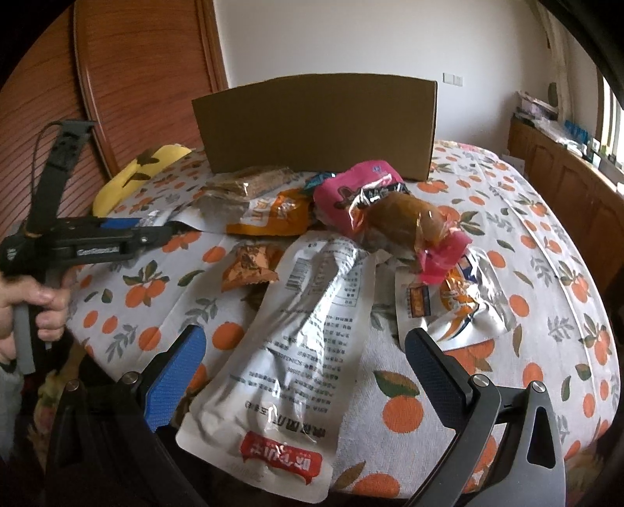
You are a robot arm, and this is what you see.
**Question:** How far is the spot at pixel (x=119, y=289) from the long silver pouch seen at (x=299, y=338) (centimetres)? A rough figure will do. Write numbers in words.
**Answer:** eighteen centimetres

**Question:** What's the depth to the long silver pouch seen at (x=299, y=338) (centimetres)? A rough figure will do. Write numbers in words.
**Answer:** eleven centimetres

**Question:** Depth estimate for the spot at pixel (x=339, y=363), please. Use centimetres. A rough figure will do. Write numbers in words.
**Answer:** eleven centimetres

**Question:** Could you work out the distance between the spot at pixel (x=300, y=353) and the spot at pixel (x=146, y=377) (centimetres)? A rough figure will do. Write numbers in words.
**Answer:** seven centimetres

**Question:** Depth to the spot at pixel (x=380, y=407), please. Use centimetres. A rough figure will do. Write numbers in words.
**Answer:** ten centimetres

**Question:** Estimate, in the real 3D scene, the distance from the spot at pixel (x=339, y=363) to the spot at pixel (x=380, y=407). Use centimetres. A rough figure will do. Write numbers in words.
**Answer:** three centimetres

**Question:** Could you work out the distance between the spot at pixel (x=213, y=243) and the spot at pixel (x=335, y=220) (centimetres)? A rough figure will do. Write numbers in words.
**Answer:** eleven centimetres

